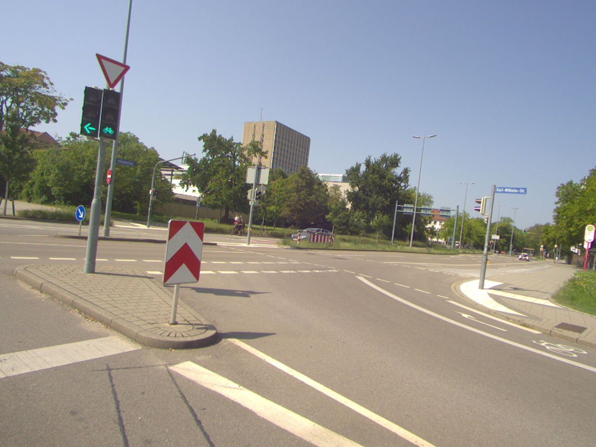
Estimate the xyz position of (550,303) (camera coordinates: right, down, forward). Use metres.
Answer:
(7.79, 2.38, 11.00)

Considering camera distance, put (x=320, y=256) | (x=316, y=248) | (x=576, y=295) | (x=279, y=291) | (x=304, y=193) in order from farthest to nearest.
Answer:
(x=304, y=193)
(x=316, y=248)
(x=320, y=256)
(x=576, y=295)
(x=279, y=291)

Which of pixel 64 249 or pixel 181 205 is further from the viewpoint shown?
pixel 181 205

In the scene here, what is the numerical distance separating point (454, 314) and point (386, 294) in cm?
178

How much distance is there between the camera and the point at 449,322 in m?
7.52

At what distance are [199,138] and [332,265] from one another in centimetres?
4054

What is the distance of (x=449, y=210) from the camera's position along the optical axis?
6255 centimetres

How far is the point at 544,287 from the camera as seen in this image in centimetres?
1470

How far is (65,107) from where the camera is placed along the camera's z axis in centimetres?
5555

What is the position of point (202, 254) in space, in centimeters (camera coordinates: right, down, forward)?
(-125, 40, 490)

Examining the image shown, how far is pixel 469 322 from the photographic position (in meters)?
7.89

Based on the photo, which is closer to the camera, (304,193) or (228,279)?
(228,279)

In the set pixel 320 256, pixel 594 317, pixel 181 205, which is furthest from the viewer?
pixel 181 205

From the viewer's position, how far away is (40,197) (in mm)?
40302

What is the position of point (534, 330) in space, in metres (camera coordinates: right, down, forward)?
(5.23, 2.27, 7.89)

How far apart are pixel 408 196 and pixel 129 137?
187 ft

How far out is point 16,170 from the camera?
81.5 ft

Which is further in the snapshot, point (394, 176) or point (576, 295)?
point (394, 176)

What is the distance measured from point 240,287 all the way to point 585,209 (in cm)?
5841

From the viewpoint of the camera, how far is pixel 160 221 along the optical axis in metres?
38.0

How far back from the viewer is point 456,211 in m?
61.5

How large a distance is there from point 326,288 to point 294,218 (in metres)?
53.1

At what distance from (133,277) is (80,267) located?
107cm
